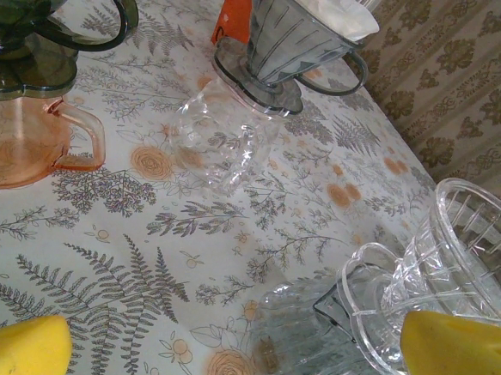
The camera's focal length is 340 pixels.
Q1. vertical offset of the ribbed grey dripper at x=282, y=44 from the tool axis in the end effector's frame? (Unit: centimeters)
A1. The gripper should go 7 cm up.

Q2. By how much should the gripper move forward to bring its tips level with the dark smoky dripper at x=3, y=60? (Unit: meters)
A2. The dark smoky dripper at x=3, y=60: 0.12 m.

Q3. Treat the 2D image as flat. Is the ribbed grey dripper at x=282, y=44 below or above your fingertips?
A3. In the 2D image, the ribbed grey dripper at x=282, y=44 is above the fingertips.

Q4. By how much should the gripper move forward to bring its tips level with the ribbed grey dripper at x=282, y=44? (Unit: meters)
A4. The ribbed grey dripper at x=282, y=44: 0.20 m.

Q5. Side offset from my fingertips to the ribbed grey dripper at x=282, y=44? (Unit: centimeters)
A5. Probably 4 cm right.

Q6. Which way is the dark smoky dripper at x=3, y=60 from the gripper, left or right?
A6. Easy: left.

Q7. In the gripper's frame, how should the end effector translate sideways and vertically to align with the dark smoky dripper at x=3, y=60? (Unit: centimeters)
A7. Shift 12 cm left and 7 cm up.

